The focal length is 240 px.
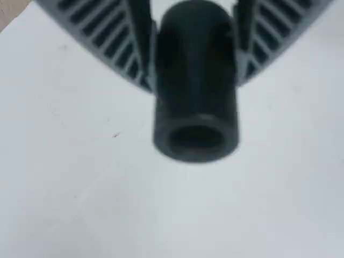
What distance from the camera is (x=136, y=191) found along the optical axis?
0.24 metres

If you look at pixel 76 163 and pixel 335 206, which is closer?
pixel 76 163

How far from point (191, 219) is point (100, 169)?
11.0 cm

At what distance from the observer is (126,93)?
0.23 meters

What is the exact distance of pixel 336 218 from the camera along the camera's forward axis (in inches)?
12.47

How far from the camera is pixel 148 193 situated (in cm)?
24.5

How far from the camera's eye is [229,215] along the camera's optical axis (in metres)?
0.27

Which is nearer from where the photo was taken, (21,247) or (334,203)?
(21,247)

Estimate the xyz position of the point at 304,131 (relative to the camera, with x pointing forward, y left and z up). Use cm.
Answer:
(29.3, -16.1, -0.7)

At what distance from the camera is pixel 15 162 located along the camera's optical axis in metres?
0.21

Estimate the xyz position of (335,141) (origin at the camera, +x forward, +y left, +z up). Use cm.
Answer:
(30.7, -20.9, -2.1)

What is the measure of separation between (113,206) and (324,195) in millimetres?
260

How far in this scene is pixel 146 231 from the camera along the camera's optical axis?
0.812 ft

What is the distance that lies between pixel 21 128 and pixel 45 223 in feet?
0.29

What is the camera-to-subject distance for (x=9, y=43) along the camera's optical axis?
20.2 centimetres

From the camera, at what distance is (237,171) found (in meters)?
0.27

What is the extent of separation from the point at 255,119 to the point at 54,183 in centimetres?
21.5

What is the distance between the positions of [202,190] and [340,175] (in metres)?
0.19

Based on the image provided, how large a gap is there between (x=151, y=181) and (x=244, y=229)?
0.12m

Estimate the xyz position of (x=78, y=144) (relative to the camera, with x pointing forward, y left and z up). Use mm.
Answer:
(224, 83, -17)
